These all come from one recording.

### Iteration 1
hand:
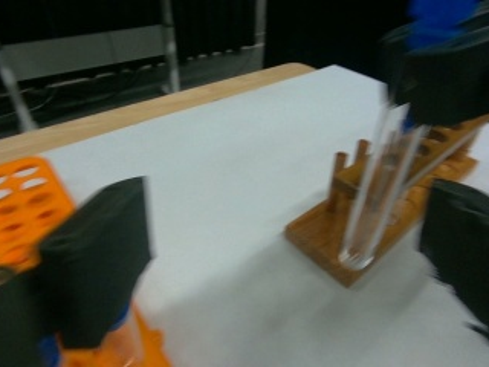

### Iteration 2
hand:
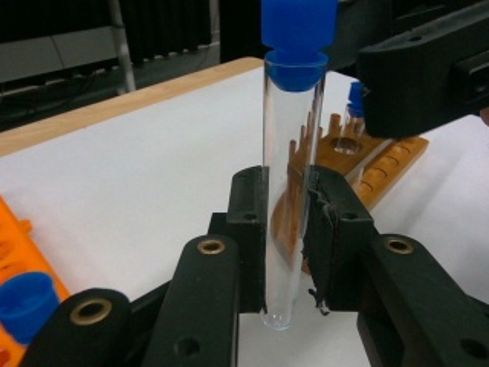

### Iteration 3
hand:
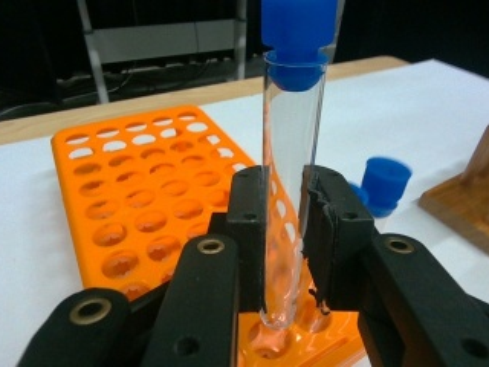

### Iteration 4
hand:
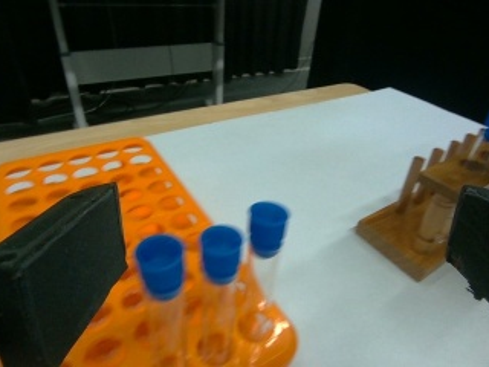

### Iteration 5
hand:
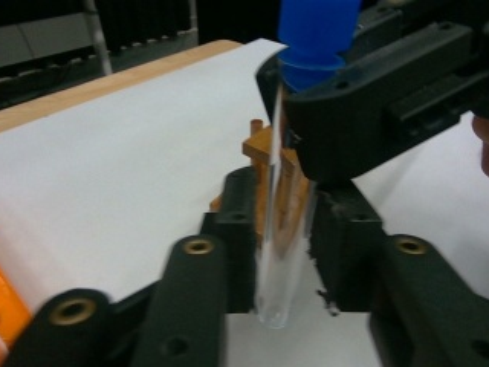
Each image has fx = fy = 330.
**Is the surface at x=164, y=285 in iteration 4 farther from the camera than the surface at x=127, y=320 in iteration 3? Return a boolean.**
true

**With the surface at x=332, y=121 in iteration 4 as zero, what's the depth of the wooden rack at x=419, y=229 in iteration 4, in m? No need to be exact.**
-0.24

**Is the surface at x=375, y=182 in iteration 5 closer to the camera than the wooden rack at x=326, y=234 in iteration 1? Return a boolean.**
false

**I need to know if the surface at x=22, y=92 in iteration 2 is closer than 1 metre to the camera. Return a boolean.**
false

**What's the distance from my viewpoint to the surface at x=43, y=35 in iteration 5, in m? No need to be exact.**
1.52

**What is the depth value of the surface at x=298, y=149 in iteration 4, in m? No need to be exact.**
0.42

